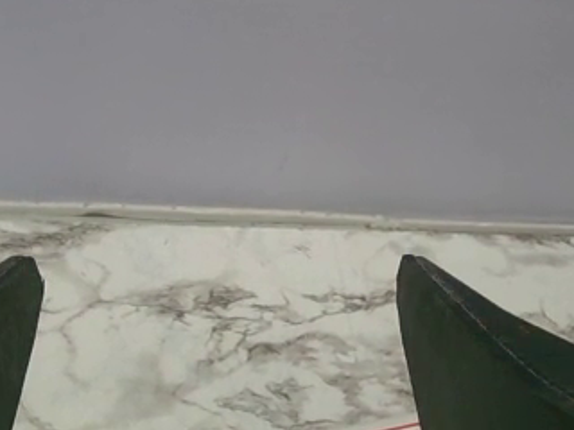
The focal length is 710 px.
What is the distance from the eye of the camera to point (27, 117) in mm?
528

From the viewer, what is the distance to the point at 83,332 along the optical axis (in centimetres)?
53.8

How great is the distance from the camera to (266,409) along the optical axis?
20.81 inches

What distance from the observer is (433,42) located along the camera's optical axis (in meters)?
0.511

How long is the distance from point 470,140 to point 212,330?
0.879 ft

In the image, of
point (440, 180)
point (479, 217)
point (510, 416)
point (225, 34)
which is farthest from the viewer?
point (479, 217)

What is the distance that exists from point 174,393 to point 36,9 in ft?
0.950

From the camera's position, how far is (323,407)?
53.9cm

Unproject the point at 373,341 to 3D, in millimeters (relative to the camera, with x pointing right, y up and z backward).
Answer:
(70, -103, -585)

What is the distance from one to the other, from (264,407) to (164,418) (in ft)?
0.245

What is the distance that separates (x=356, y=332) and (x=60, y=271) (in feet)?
0.811

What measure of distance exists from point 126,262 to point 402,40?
28.4cm

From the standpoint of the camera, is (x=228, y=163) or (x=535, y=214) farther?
(x=535, y=214)

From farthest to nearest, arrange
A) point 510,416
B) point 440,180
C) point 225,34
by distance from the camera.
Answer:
1. point 440,180
2. point 225,34
3. point 510,416

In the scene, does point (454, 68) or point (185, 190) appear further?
point (185, 190)

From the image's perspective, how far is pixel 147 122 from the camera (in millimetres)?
547

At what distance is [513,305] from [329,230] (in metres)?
0.175

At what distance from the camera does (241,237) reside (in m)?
0.623

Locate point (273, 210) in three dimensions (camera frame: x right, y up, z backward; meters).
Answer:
(-0.013, 0.005, -0.648)

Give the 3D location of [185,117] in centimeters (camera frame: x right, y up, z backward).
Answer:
(-8.0, 7.7, -54.6)

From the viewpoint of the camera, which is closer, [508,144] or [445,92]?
[445,92]

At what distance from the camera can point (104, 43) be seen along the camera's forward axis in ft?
1.578

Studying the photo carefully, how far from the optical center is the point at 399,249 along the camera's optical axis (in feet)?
2.130
